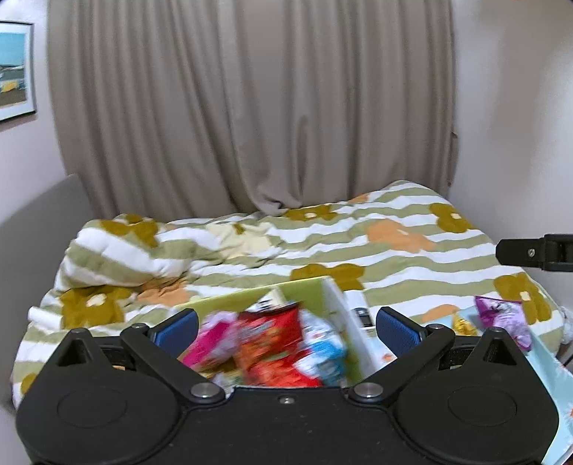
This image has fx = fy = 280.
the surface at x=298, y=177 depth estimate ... 138.9 centimetres.
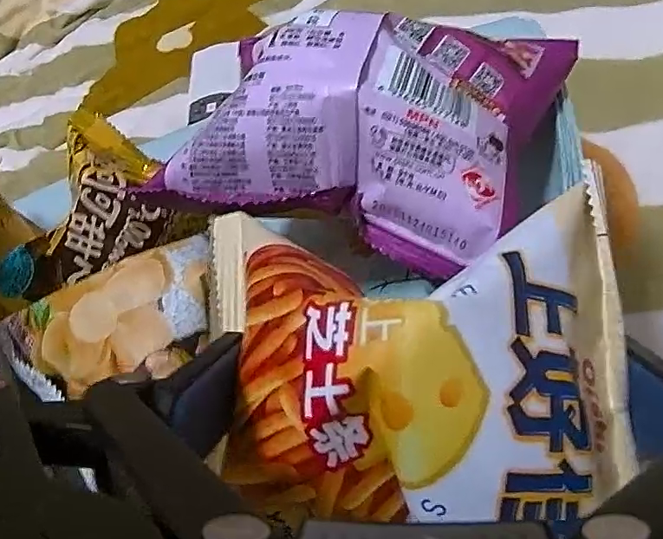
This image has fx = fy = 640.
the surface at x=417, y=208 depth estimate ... 18.4 centimetres.
